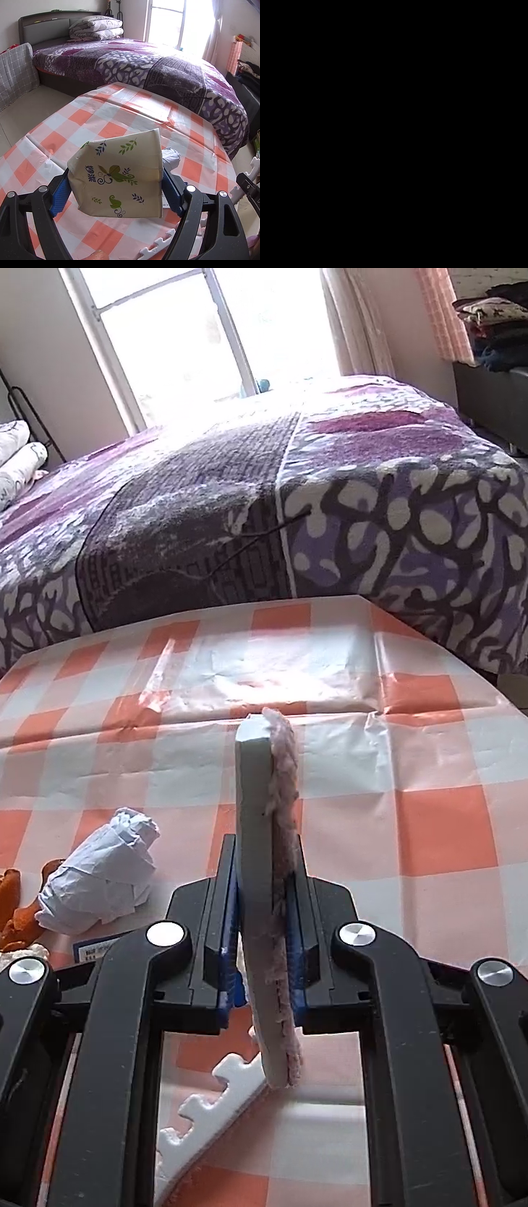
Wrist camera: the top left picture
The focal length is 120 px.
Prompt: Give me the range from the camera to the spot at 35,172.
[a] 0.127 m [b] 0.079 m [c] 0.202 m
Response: [c] 0.202 m

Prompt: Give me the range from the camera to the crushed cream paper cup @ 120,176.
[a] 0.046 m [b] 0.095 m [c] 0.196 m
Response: [b] 0.095 m

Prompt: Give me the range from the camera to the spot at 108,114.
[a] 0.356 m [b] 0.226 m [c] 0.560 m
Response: [a] 0.356 m

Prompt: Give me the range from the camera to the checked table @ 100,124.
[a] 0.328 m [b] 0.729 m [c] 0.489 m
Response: [a] 0.328 m

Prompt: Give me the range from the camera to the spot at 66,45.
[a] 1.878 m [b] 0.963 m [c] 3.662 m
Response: [b] 0.963 m

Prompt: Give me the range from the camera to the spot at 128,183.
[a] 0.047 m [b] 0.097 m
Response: [b] 0.097 m

